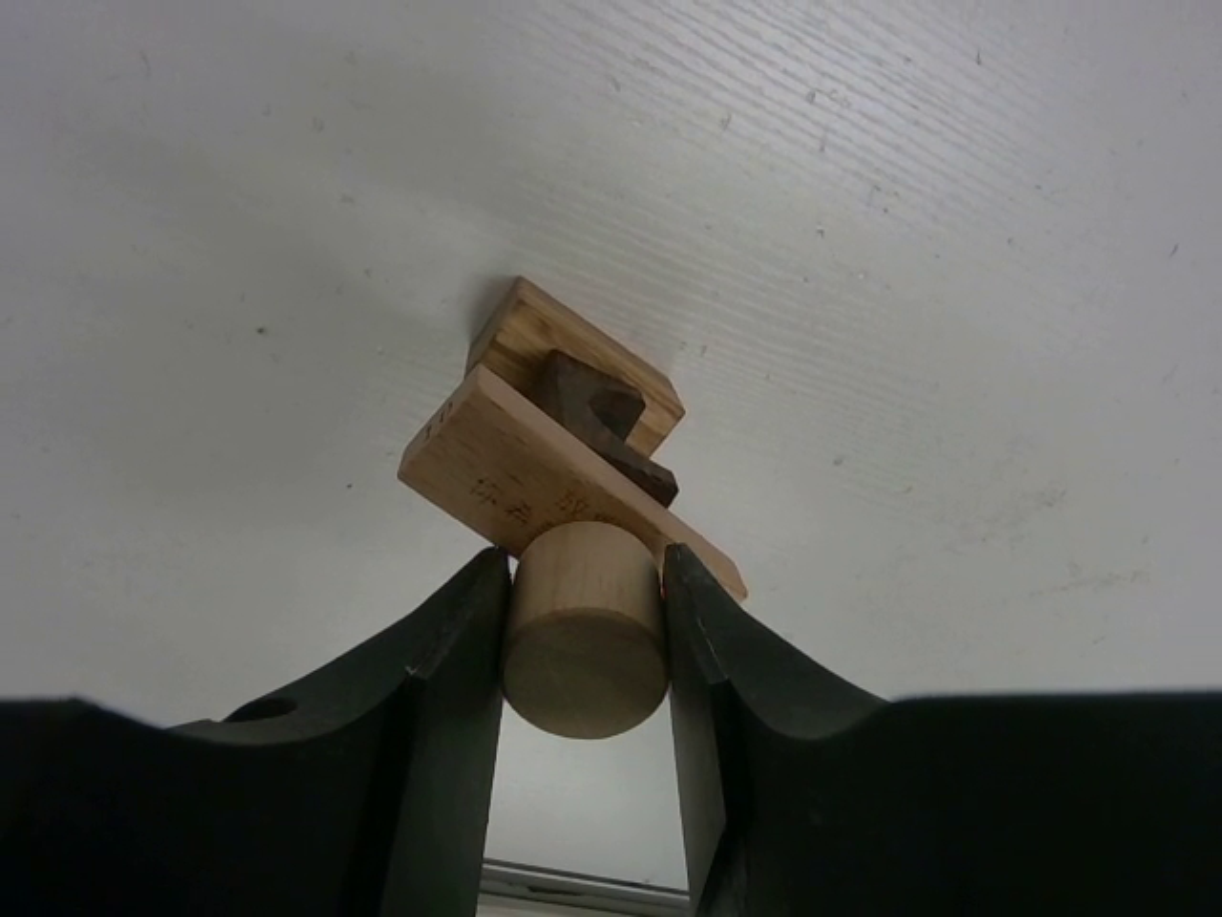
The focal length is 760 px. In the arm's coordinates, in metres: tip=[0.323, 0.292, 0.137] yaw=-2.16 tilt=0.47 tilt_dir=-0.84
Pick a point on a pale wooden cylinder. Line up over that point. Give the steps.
Pale wooden cylinder: at (583, 646)
Where the gripper would land: (588, 561)
Offset right in the image: about -0.003 m
Offset up in the image: about 0.001 m
Image right, in the arm's axes = (cos(yaw), sin(yaw)) = (cos(-2.16), sin(-2.16)) = (-0.556, -0.831)
Image up, in the arm's axes = (-sin(yaw), cos(yaw)) = (0.831, -0.556)
Move = offset right * image right + offset up * image up = -0.003 * (-0.556, -0.831) + 0.001 * (0.831, -0.556) = (0.002, 0.002) m
New position = tip + move = (0.323, 0.292) + (0.002, 0.002) = (0.325, 0.294) m
Distance to move = sqrt(0.002^2 + 0.002^2) = 0.003 m
Already lined up (within 0.02 m)? 0.003 < 0.02, so yes
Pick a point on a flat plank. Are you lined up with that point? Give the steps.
Flat plank: at (501, 472)
Where the gripper would land: (588, 561)
Offset right in the image: about -0.015 m
Offset up in the image: about 0.019 m
Image right, in the arm's axes = (cos(yaw), sin(yaw)) = (cos(-2.16), sin(-2.16)) = (-0.556, -0.831)
Image up, in the arm's axes = (-sin(yaw), cos(yaw)) = (0.831, -0.556)
Move = offset right * image right + offset up * image up = -0.015 * (-0.556, -0.831) + 0.019 * (0.831, -0.556) = (0.024, 0.002) m
New position = tip + move = (0.323, 0.292) + (0.024, 0.002) = (0.347, 0.294) m
Distance to move = sqrt(0.024^2 + 0.002^2) = 0.024 m
Lined up (within 0.02 m)? 0.024 >= 0.02, so no
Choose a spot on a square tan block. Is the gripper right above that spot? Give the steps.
Square tan block: at (545, 329)
Where the gripper would land: (588, 561)
Offset right in the image: about -0.004 m
Offset up in the image: about 0.027 m
Image right, in the arm's axes = (cos(yaw), sin(yaw)) = (cos(-2.16), sin(-2.16)) = (-0.556, -0.831)
Image up, in the arm's axes = (-sin(yaw), cos(yaw)) = (0.831, -0.556)
Move = offset right * image right + offset up * image up = -0.004 * (-0.556, -0.831) + 0.027 * (0.831, -0.556) = (0.025, -0.012) m
New position = tip + move = (0.323, 0.292) + (0.025, -0.012) = (0.348, 0.280) m
Distance to move = sqrt(0.025^2 + (-0.012)^2) = 0.028 m
Lined up (within 0.02 m)? 0.028 >= 0.02, so no
